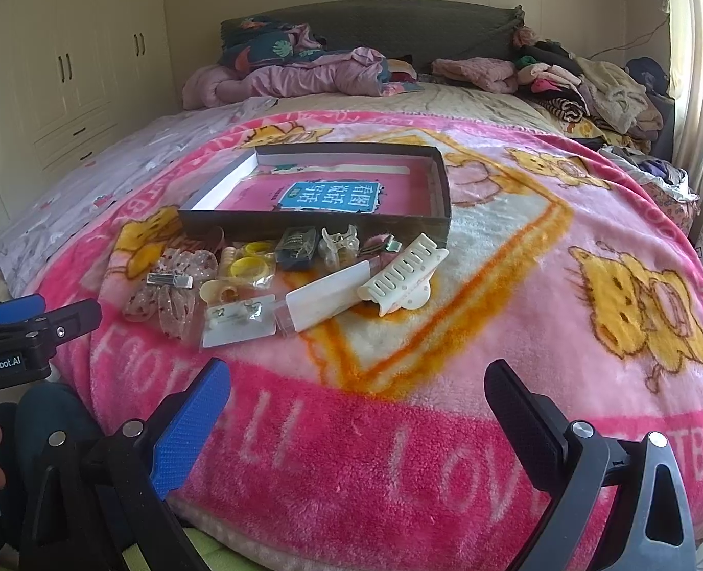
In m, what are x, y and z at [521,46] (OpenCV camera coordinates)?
(1.038, -1.459, 1.288)

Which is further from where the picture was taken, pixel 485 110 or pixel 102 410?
pixel 485 110

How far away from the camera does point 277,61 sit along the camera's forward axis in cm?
121.4

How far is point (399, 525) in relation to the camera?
0.457 ft

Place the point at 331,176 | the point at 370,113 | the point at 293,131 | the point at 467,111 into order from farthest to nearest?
1. the point at 467,111
2. the point at 370,113
3. the point at 293,131
4. the point at 331,176

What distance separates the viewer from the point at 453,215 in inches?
13.99

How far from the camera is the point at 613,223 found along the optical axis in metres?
0.326

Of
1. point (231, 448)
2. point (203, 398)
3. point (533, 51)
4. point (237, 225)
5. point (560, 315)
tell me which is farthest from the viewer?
point (533, 51)

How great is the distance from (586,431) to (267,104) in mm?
1330

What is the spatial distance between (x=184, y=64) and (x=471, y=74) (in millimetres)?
2470

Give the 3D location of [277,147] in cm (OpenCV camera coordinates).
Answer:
(-12.5, -22.8, 47.7)

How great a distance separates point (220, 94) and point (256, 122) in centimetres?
95.2

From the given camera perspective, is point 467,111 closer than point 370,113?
No

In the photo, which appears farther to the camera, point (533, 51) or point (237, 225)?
point (533, 51)

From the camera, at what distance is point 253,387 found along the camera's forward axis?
0.679 ft

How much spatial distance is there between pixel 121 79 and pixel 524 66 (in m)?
2.879

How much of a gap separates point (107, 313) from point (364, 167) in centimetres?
40.1

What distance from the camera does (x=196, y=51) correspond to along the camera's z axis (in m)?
1.941

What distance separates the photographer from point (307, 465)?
16.9cm

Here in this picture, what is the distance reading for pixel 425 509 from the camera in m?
0.144

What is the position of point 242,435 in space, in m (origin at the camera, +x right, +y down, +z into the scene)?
(-0.073, 0.101, 0.183)

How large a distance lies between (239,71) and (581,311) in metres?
1.719

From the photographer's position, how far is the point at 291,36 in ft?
4.218
